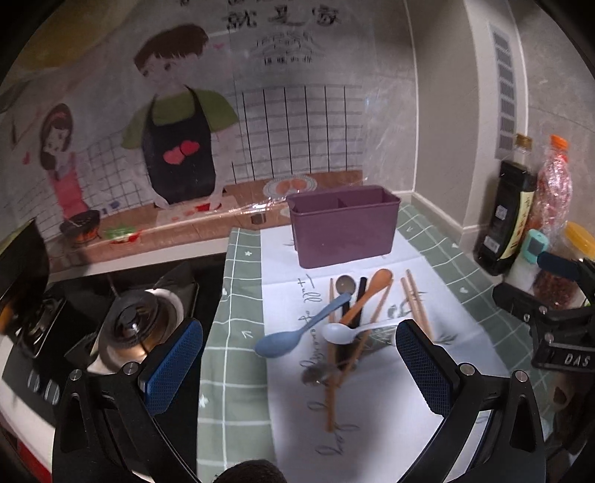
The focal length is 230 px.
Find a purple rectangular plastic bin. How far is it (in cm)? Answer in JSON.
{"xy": [337, 225], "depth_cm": 35.2}
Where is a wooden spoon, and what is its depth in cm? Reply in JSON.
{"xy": [381, 281], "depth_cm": 34.0}
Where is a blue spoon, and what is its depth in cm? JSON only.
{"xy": [277, 344], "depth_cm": 26.7}
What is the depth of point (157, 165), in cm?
40.2
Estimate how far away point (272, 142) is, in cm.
42.2
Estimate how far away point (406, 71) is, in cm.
34.9
